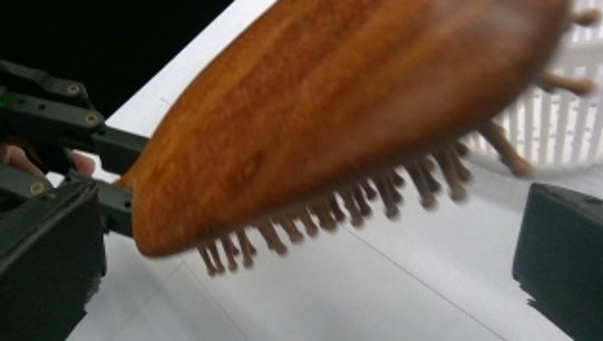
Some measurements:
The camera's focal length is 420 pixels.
Prompt: How far into the scene is the spot at pixel (362, 167), counting from the camera in centimeters? A rough figure will do. Leave out the unit.
Response: 7

Prompt: From the camera, how far is the spot at pixel (370, 41) in centimeters? A rough figure will do. Leave out the unit.
Response: 7

Prompt: For this photo, is the spot at pixel (62, 211) or the spot at pixel (180, 136) closer to the camera?
Response: spot at pixel (62, 211)

Prompt: In this picture, how far from the camera is the spot at pixel (351, 29) in centimeters? A rough figure will do. Leave out the unit.
Response: 7

